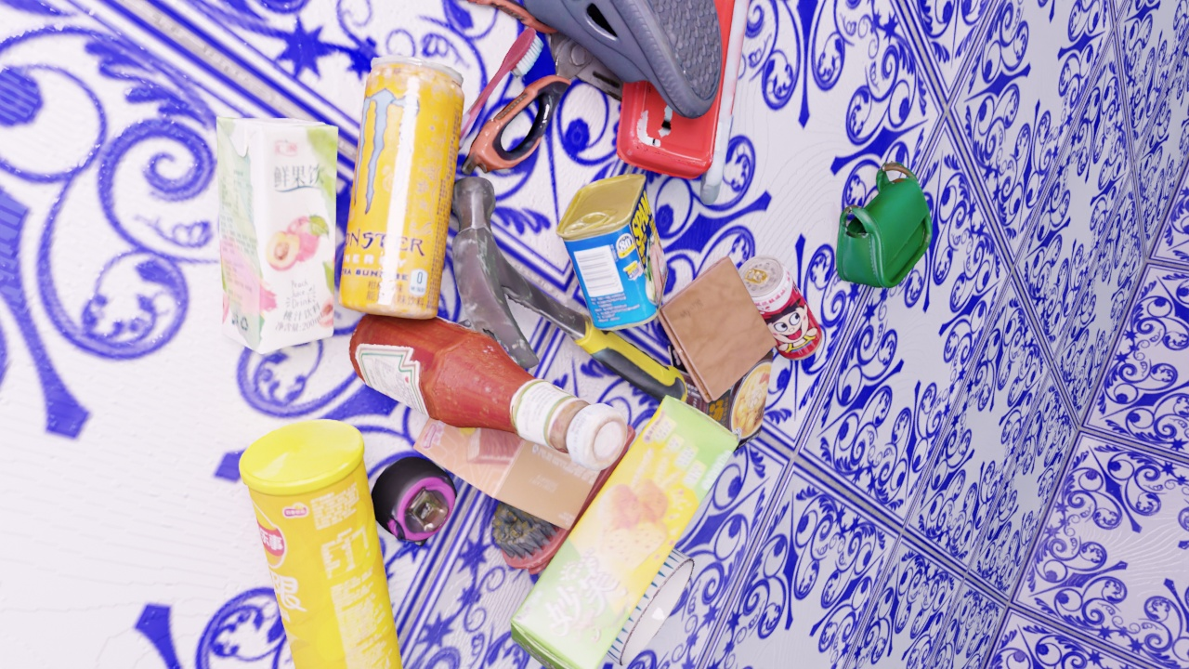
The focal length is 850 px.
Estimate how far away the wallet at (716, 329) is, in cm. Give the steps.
Opposite edges: (689, 282), (741, 378)
Actual size ~ 10.2 cm
Size in pixels = sqrt((741 - 689)**2 + (378 - 282)**2) = 109 px
Depth = focal length * actual size / size in pixels = 850 * 10.2 / 109 = 79.5 cm
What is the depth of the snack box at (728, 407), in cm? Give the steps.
Opposite edges: (671, 356), (774, 356)
Actual size ~ 10.3 cm
Size in pixels = 774 - 671 = 103 px
Depth = focal length * actual size / size in pixels = 850 * 10.3 / 103 = 85.0 cm
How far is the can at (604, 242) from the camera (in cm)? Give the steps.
Opposite edges: (594, 181), (630, 327)
Actual size ~ 11.3 cm
Size in pixels = sqrt((630 - 594)**2 + (327 - 181)**2) = 150 px
Depth = focal length * actual size / size in pixels = 850 * 11.3 / 150 = 64.0 cm
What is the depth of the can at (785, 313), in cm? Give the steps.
Opposite edges: (755, 256), (806, 358)
Actual size ~ 11.8 cm
Size in pixels = sqrt((806 - 755)**2 + (358 - 256)**2) = 114 px
Depth = focal length * actual size / size in pixels = 850 * 11.8 / 114 = 88.0 cm
